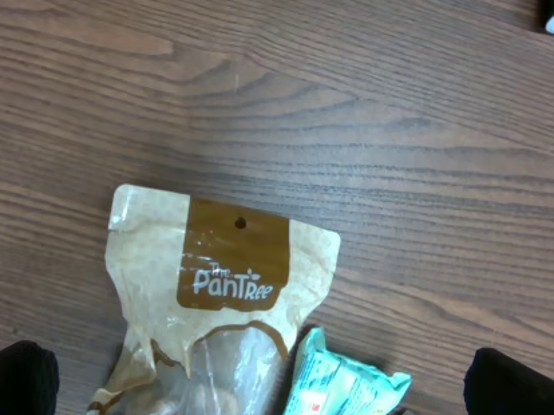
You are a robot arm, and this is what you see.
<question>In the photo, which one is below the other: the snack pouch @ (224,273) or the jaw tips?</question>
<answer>The jaw tips</answer>
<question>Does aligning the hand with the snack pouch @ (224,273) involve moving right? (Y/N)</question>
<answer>N</answer>
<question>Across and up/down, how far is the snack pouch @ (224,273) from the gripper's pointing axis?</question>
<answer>Left by 1.9 centimetres, down by 6.9 centimetres</answer>
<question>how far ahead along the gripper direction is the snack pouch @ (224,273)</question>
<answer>Roughly 14.0 centimetres</answer>
